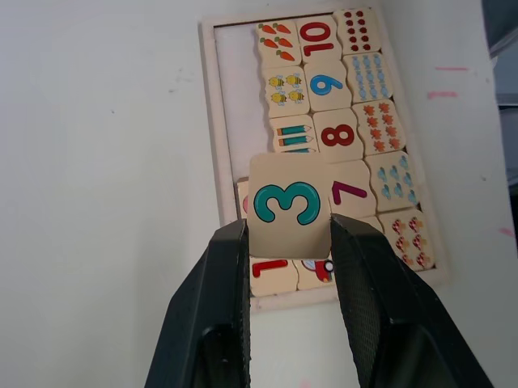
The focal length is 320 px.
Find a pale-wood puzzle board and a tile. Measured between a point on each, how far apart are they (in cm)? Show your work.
Pale-wood puzzle board: at (241, 128), depth ≈ 21.0 cm
Tile: at (392, 179), depth ≈ 20.2 cm
Offset in the image plane ≈ 10.2 cm
Depth offset = 21.0 - 20.2 = 0.8 cm
Straight-line distance = √(offset in the image plane² + depth offset²) = √(10.2² + 0.8²) = 10.2 cm
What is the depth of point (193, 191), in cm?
20.2
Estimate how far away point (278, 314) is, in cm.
18.8
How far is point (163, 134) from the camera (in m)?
0.210
